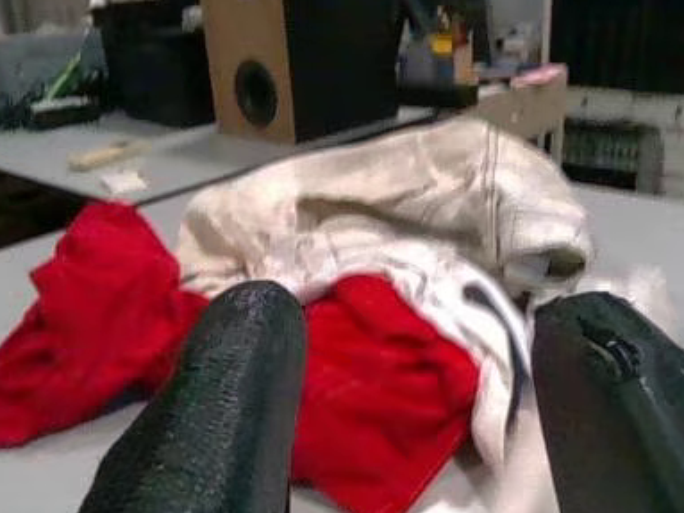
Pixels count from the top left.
Prompt: Check if point (54, 335) is closer to camera than point (161, 462). Reply YES or NO.
Response: NO

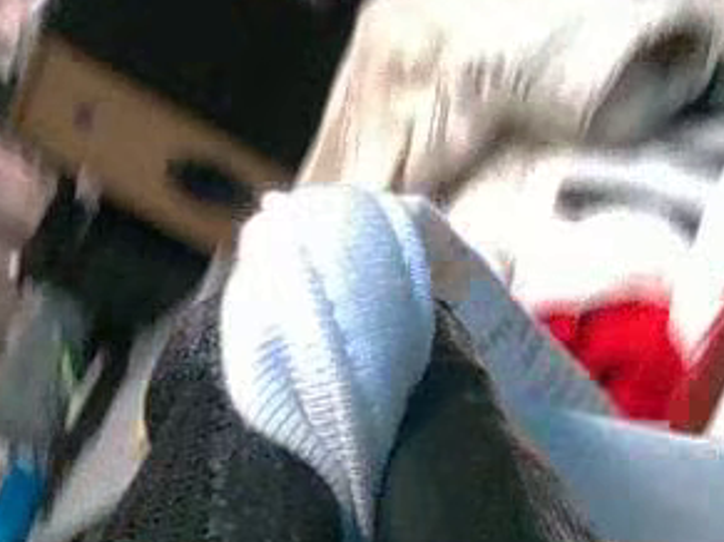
Prompt: Check if point (613, 137) is closer to camera than point (421, 384). Reply YES or NO.
Response: NO

